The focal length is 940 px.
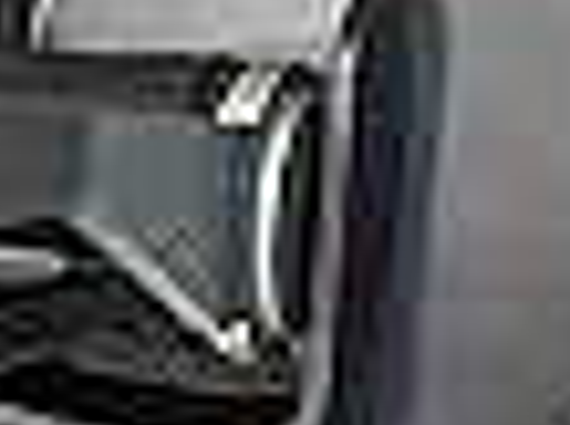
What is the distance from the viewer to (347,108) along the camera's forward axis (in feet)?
1.194

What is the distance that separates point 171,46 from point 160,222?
0.209 metres

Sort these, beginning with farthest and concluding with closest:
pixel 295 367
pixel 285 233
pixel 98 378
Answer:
pixel 98 378 > pixel 295 367 > pixel 285 233

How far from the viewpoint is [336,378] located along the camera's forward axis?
15.17 inches

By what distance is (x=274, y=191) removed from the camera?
33.4 cm

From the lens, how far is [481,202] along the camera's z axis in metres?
0.385

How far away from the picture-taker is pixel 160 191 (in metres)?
0.294

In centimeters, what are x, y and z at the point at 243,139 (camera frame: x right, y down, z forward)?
(-1.5, -2.6, 33.2)

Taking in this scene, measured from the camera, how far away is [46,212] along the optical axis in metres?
0.248

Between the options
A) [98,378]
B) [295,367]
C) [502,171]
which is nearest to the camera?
[502,171]

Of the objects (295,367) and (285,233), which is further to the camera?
(295,367)

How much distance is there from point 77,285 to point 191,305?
0.041 meters

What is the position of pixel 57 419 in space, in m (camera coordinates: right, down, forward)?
(-0.104, 0.094, 0.423)

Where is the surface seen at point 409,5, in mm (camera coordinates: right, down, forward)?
(53, -89, 401)

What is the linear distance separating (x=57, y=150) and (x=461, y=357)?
0.663 feet

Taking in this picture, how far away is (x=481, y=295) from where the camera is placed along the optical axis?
1.252ft

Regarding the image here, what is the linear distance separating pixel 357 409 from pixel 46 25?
0.267 meters

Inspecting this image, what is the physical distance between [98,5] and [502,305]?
10.48 inches

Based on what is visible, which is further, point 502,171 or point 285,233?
point 502,171

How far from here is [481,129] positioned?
388mm

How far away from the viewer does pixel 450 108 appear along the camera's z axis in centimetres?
39.1

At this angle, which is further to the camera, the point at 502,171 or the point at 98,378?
the point at 98,378

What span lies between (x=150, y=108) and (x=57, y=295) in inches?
3.49
